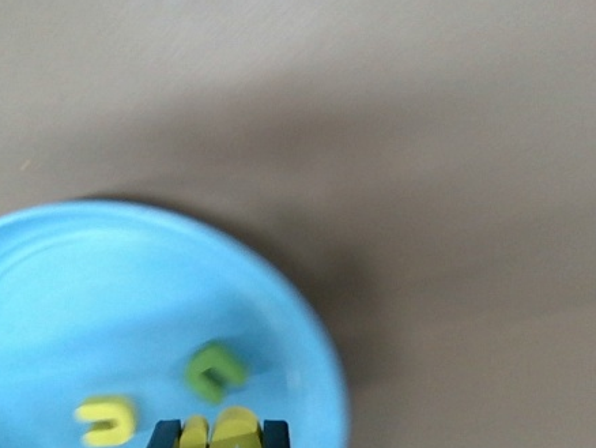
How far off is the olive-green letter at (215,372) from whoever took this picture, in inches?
Looks like 8.9 in.
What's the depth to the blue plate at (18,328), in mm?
221 mm, roughly.
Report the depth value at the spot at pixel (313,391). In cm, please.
Around 22.3 cm.
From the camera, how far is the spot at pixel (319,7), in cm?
19.5 cm from the camera.
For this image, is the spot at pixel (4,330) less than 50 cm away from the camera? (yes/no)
yes
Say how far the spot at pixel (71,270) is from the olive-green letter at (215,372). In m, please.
My estimate is 0.076 m.
